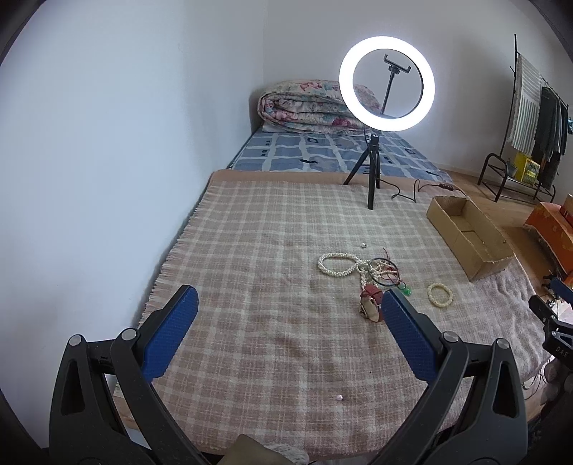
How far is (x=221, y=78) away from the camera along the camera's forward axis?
0.64 metres

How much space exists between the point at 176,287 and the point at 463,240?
61.0 centimetres

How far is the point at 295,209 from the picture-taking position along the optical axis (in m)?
0.56

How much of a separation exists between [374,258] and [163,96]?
1.822 feet

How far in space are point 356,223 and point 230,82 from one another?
724 mm

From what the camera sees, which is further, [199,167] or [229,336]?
[199,167]

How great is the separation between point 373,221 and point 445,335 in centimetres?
49.5

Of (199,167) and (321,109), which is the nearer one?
(199,167)

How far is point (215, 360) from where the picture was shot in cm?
26.7

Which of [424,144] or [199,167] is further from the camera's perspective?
[424,144]

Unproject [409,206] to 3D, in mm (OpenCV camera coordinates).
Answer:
(365, -58, 590)

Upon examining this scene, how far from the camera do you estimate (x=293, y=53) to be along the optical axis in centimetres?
125.9

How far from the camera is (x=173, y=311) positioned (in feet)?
0.27

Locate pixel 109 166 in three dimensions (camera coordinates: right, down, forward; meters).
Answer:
(-0.274, -0.090, 0.248)

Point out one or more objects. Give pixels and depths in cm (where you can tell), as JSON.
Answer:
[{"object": "pale bead bracelet", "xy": [439, 294]}, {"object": "pearl necklace", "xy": [337, 264]}, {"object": "red-strapped watch", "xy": [371, 304], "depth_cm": 32.0}, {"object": "checked blanket", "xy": [251, 250], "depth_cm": 44.1}, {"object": "green pendant", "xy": [407, 292]}]

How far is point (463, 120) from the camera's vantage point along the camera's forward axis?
1.41 m

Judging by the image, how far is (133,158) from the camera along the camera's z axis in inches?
12.08

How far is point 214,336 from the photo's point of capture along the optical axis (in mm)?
299
